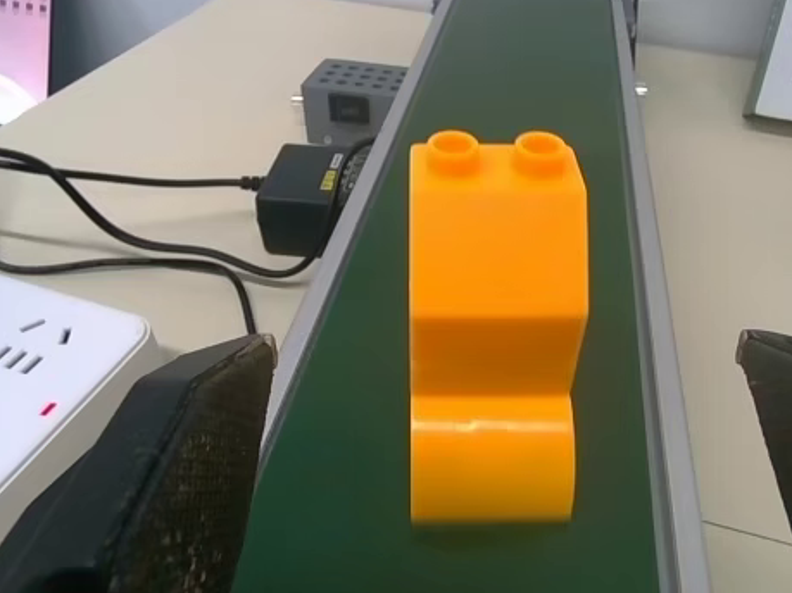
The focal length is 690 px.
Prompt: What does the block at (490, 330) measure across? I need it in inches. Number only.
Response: 1.1

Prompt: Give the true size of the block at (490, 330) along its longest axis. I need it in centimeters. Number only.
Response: 6.7

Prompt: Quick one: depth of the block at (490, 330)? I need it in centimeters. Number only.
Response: 10.8

